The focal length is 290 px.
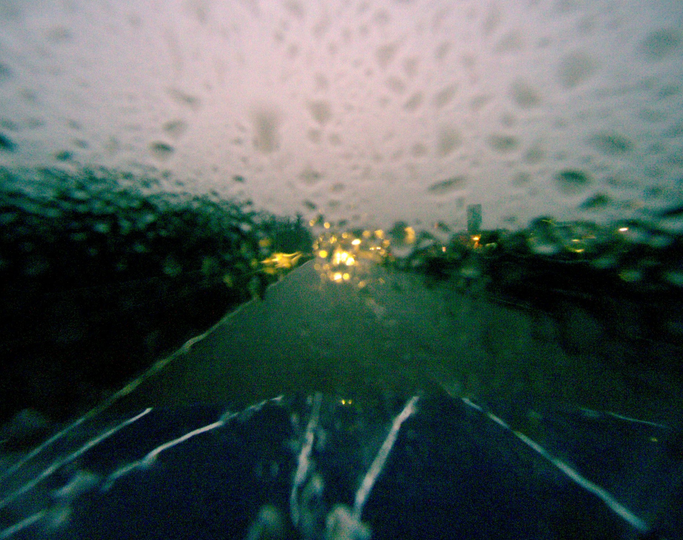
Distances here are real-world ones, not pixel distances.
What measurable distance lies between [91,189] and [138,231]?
29939 mm

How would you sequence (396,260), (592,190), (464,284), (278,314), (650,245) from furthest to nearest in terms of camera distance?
(650,245)
(396,260)
(464,284)
(278,314)
(592,190)

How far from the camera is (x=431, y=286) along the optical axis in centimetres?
1260

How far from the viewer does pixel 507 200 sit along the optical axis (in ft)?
8.25

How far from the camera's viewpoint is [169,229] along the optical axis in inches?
2165

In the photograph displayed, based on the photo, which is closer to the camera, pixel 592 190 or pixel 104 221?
pixel 592 190

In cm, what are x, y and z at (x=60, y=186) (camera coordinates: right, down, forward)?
(-5979, -1756, 5540)

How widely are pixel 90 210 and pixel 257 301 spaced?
52.1 meters

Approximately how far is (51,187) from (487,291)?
80445mm

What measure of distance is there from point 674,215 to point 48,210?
94897 mm

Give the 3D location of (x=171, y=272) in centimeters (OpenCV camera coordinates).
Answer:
(-2372, 41, 3796)

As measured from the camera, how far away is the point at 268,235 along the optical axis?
87.5 ft

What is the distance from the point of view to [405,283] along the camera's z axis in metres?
14.3

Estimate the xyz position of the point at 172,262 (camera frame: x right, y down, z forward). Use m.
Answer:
(-32.37, -1.28, 52.08)

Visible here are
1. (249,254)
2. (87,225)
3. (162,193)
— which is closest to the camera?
(87,225)

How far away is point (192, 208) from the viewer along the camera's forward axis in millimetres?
50497

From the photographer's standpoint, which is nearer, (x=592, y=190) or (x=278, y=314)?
(x=592, y=190)

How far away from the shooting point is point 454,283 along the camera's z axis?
41.9 ft

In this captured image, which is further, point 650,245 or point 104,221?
point 104,221

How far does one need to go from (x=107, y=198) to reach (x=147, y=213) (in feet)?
50.6

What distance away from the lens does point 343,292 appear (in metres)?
11.5

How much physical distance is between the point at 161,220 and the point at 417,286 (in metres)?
49.6

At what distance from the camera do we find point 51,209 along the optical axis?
150 ft
